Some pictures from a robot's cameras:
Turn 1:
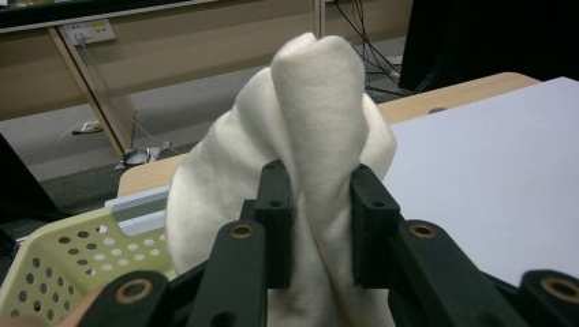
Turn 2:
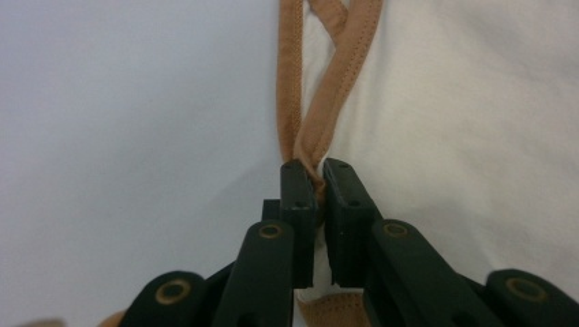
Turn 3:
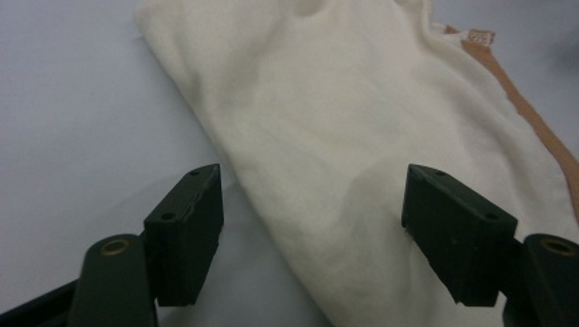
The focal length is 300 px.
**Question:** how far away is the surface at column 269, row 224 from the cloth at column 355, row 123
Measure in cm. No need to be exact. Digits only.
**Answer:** 6

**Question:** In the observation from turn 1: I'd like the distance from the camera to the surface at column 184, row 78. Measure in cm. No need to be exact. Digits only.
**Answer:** 157

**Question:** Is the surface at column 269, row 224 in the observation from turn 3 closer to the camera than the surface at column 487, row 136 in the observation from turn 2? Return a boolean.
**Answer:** True

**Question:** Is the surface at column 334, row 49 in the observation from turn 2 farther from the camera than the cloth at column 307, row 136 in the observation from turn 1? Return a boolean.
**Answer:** True

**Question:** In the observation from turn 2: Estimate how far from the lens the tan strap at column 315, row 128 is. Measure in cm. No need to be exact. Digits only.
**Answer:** 10

